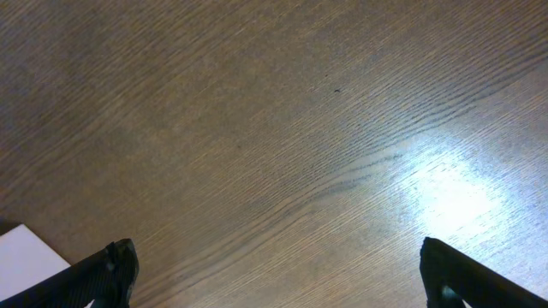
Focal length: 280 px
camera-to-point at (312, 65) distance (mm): 232
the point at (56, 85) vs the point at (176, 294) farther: point at (176, 294)
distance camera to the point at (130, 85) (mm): 230
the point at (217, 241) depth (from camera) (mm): 268
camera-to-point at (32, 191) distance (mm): 249
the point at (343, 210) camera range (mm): 265
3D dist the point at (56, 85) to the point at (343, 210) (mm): 274
